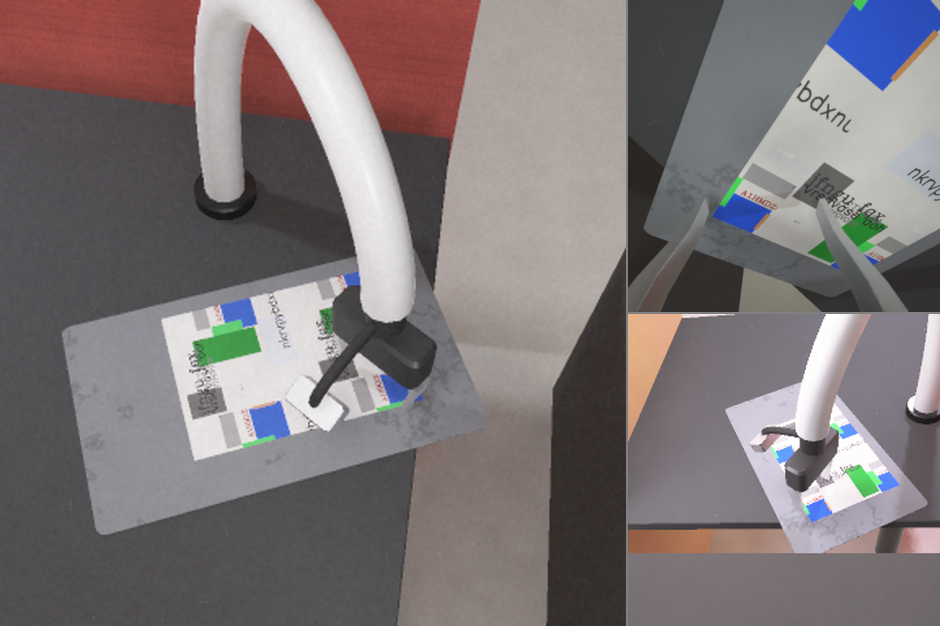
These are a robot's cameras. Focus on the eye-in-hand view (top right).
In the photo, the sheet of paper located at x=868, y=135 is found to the right of the gripper.
